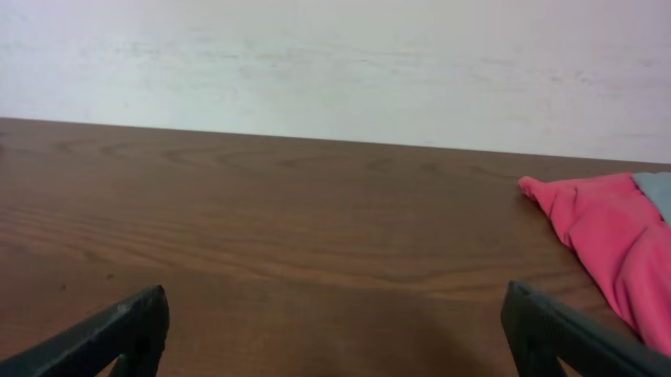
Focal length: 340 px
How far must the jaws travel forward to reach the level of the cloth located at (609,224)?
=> 25.9 cm
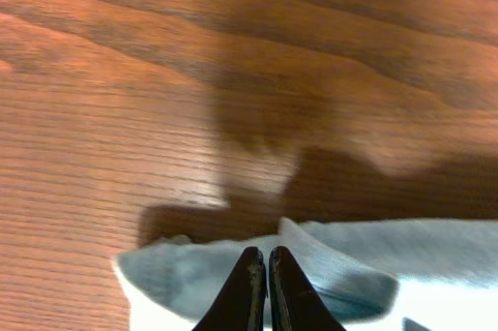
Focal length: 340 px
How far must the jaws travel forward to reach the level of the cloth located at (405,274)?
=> 0.5 cm
